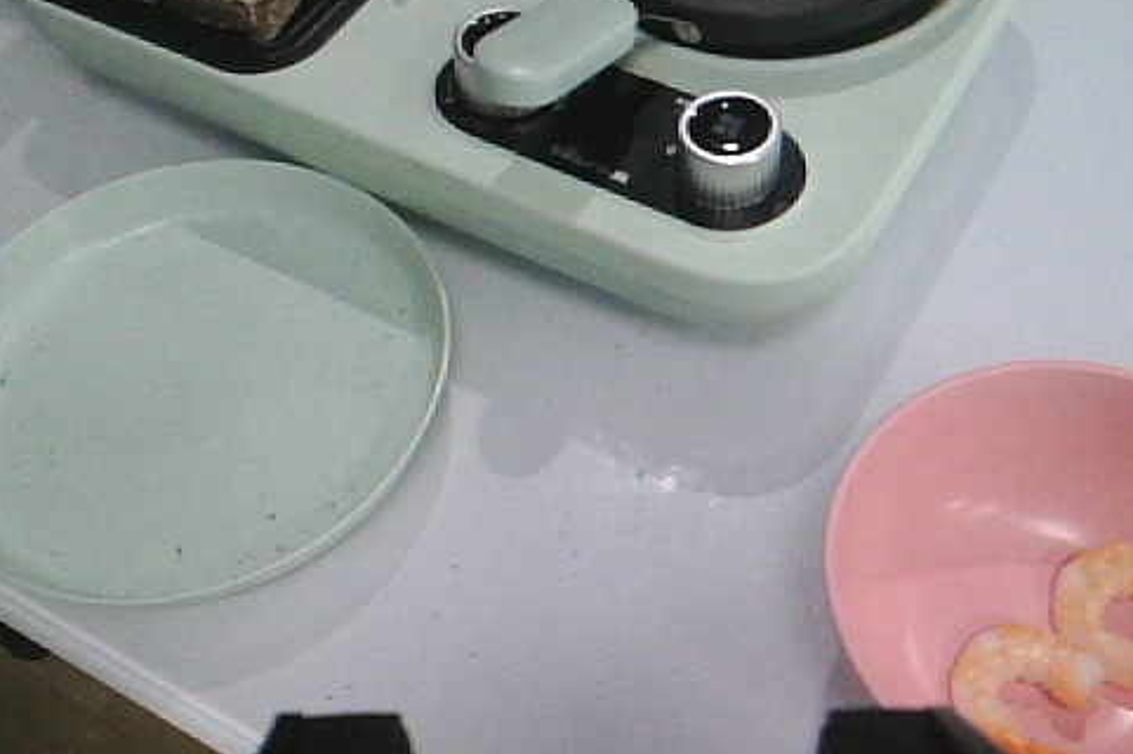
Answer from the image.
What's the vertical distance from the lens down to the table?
approx. 342 millimetres

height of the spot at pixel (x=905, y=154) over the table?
approx. 59 millimetres

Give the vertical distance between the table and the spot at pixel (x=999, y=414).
approx. 48 millimetres

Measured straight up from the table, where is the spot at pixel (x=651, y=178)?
approx. 61 millimetres

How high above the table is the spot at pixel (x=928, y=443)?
approx. 48 millimetres

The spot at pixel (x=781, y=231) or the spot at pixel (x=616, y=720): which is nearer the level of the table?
the spot at pixel (x=616, y=720)

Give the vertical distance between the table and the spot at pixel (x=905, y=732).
approx. 237 millimetres

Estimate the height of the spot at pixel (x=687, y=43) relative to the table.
approx. 64 millimetres

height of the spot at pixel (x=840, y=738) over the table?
approx. 237 millimetres

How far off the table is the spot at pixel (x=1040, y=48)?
approx. 0 millimetres

